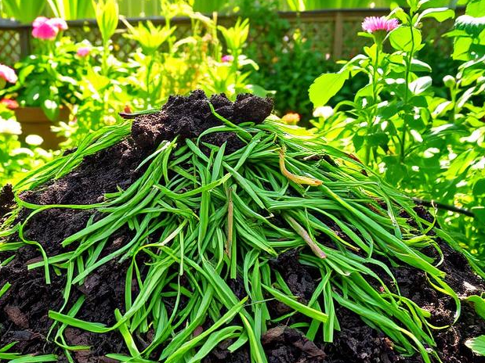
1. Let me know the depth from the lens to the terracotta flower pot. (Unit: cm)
around 221.8 cm
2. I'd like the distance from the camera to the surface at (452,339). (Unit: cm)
around 70.2 cm
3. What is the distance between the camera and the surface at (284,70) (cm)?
around 242.0 cm
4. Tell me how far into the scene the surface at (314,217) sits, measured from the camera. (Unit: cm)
around 75.6 cm
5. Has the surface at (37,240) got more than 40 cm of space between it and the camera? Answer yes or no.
yes
